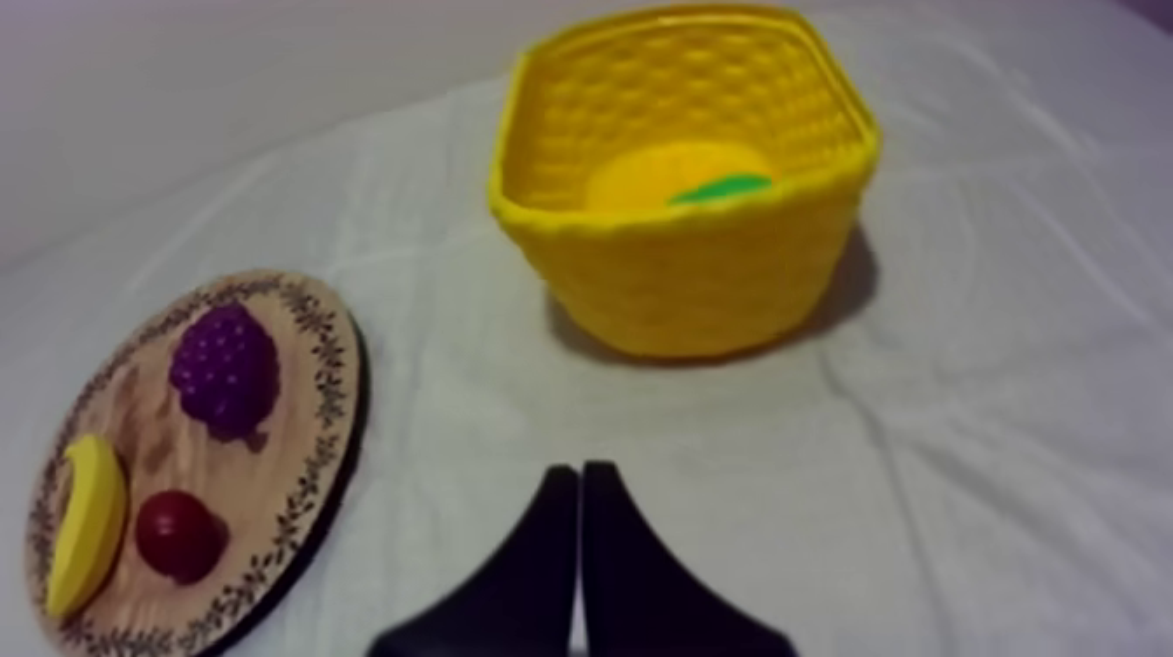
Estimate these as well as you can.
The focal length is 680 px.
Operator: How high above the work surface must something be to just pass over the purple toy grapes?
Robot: 5.0 centimeters
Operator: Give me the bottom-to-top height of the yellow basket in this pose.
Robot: 10.8 centimeters
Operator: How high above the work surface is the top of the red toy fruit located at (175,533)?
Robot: 4.3 centimeters
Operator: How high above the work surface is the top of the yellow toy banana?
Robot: 3.4 centimeters
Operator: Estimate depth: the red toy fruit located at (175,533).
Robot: 28.7 centimeters
